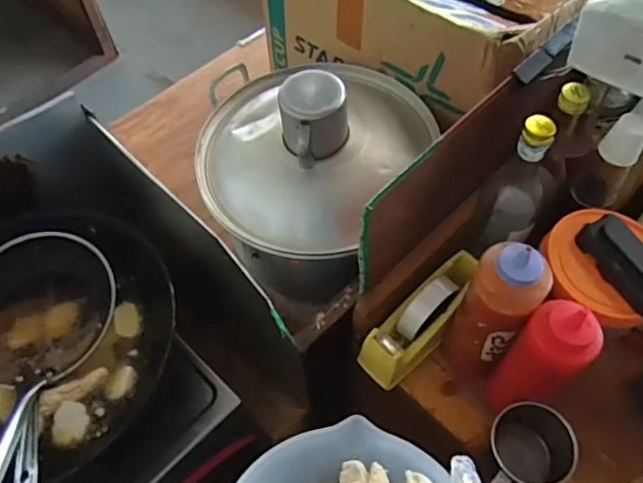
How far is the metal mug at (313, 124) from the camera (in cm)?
66.0
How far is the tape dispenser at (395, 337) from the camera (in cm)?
67.5
